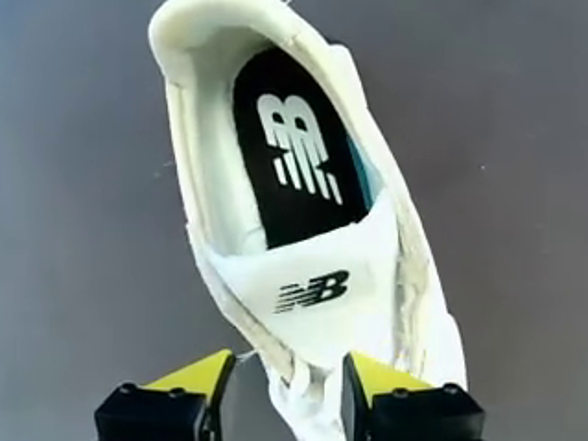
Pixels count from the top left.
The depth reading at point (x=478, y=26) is 0.20m.
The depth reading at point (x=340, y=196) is 0.18m.
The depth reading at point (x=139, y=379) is 0.25m.
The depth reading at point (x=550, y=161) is 0.20m.
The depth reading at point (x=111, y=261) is 0.25m.
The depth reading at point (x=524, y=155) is 0.20m.
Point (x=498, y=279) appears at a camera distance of 0.21m.
